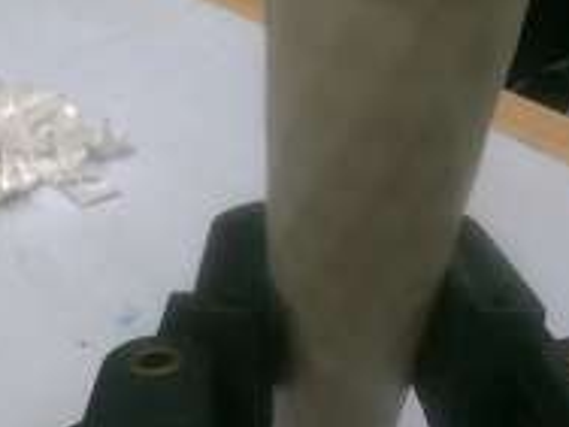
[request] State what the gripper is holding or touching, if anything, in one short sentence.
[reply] The gripper's dark jaws are around a greyish-beige cylindrical object.
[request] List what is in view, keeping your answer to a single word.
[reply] Cylinder
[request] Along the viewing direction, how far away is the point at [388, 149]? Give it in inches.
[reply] Looks like 2.7 inches.
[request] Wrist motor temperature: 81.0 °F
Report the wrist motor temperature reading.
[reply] 81.0 °F
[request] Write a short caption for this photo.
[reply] Gripper holding a greyish-beige cylinder
